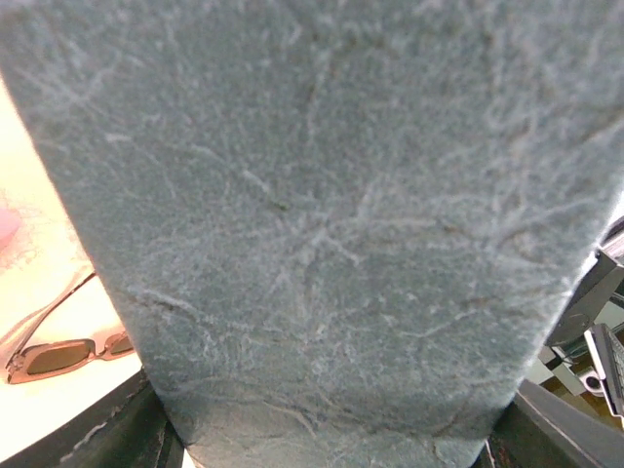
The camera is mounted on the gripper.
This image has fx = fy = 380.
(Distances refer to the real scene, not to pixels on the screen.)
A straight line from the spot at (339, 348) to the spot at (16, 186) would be 54 cm long.
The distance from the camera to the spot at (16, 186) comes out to 46 cm.
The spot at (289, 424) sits 7 cm from the camera.
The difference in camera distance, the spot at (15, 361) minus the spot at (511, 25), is 29 cm.
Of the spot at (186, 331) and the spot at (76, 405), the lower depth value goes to the spot at (186, 331).
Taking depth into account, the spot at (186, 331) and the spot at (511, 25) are 6 cm apart.
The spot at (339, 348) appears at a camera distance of 6 cm.
